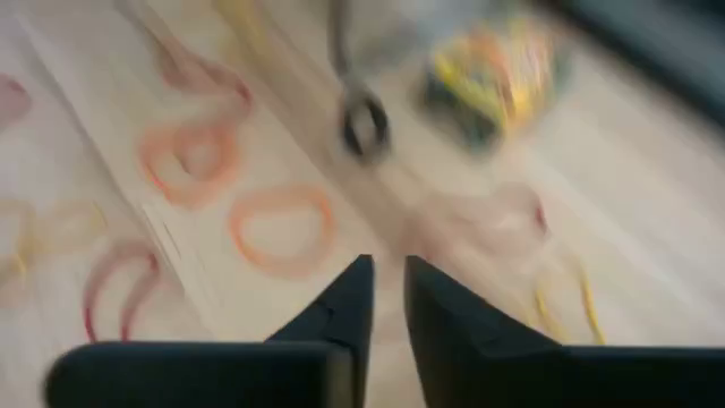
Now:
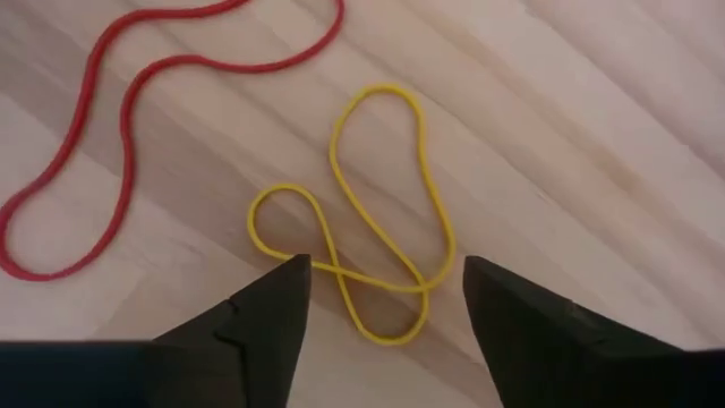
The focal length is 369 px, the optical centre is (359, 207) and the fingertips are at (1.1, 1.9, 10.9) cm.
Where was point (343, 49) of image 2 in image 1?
[553, 241]
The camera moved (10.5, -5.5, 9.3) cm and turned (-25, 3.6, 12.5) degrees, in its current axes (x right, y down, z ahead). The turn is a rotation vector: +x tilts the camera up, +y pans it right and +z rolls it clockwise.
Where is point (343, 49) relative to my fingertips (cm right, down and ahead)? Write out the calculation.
Same point in image 1: (553, 241)
Lens distortion: small
Without the rotation = (553, 241) rotated by (25, -3.6, -12.5) degrees = (523, 33)
Parallax in x = 523 - 343 = 180 px
Pixels from centre = 523 - 359 = 164 px
Depth = (focal length · move right - pixels from centre · move ahead) / parallax = (369 · 10.5 - 164 · 9.3) / 180 = (3874.5 - 1525.2) / 180 = 2349.3 / 180 = 13.1 cm
Right of the camera = (x - centre x) · depth / focal length = (343 - 359) · 13.1 / 369 = -0.6 cm
Down from the camera = (y - centre y) · depth / focal length = (49 - 207) · 13.1 / 369 = -5.6 cm
Offset = (right, down, depth) - fingertips = (-0.6, -5.6, 13.1) - (1.1, 1.9, 10.9) = (-1.7, -7.5, 2.2) cm
Is that point where the fingertips would close? no
